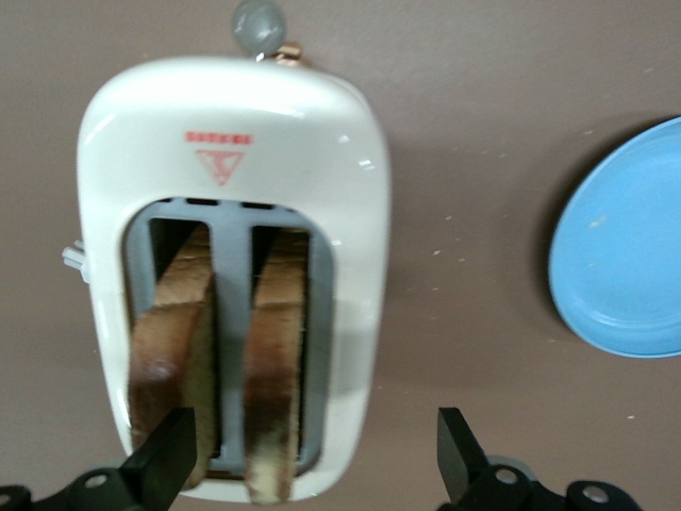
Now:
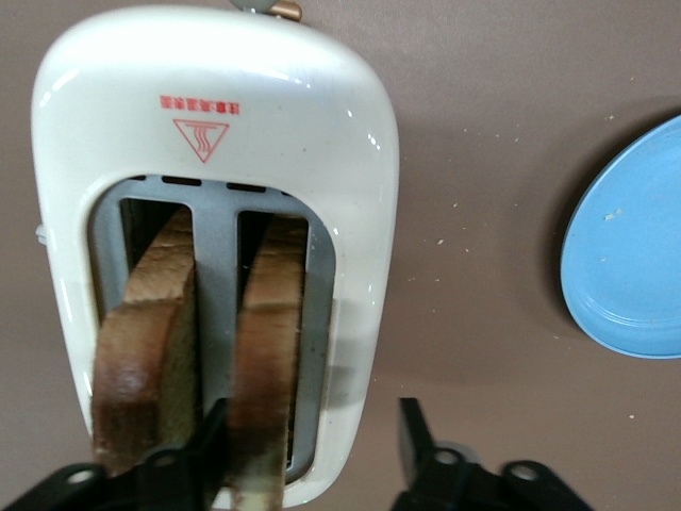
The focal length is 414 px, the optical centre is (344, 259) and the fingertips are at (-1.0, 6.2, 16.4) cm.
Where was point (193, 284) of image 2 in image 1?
[212, 291]
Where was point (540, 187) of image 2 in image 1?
[526, 199]
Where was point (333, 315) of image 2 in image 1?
[334, 315]
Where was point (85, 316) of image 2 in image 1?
[118, 322]
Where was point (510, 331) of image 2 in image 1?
[507, 336]
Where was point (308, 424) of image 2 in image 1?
[316, 418]
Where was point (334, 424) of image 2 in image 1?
[340, 416]
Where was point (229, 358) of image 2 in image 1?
[242, 355]
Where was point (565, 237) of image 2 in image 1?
[553, 245]
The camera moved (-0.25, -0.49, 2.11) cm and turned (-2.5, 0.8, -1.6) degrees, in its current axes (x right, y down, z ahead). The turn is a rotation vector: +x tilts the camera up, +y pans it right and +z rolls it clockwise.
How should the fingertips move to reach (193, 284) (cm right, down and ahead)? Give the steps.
Same point in image 1: (212, 291)
Lens distortion: small
Corrected for the turn = (212, 291) rotated by (2.5, -0.8, 1.6) degrees = (205, 269)
Shift in y = 269 - 284 = -15 px
Pixels from centre = 269 - 259 = 10 px
Depth = (focal length × move down - pixels from centre × move ahead) / shift = (414 × (-0.49) - 10 × 2.11) / (-15) = (-202.86 - 21.1) / (-15) = -223.96 / (-15) = 14.9 cm
Right of the camera = (x - centre x) × depth / focal length = (193 - 344) × 14.9 / 414 = -5.4 cm
Down from the camera = (y - centre y) × depth / focal length = (284 - 259) × 14.9 / 414 = 0.9 cm
From the fingertips = (right, down, depth) - fingertips = (-5.4, 0.9, 14.9) - (-1.0, 6.2, 16.4) = (-4.4, -5.3, -1.5) cm
Between the fingers? no
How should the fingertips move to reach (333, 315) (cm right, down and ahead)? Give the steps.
Same point in image 1: (334, 315)
Lens distortion: small
Corrected for the turn = (334, 315) rotated by (2.5, -0.8, 1.6) degrees = (327, 296)
Shift in y = 296 - 315 = -19 px
Pixels from centre = 296 - 259 = 37 px
Depth = (focal length × move down - pixels from centre × move ahead) / shift = (414 × (-0.49) - 37 × 2.11) / (-19) = (-202.86 - 78.07) / (-19) = -280.93 / (-19) = 14.8 cm
Right of the camera = (x - centre x) × depth / focal length = (333 - 344) × 14.8 / 414 = -0.4 cm
Down from the camera = (y - centre y) × depth / focal length = (315 - 259) × 14.8 / 414 = 2.0 cm
From the fingertips = (right, down, depth) - fingertips = (-0.4, 2.0, 14.8) - (-1.0, 6.2, 16.4) = (0.6, -4.2, -1.6) cm
Between the fingers? no
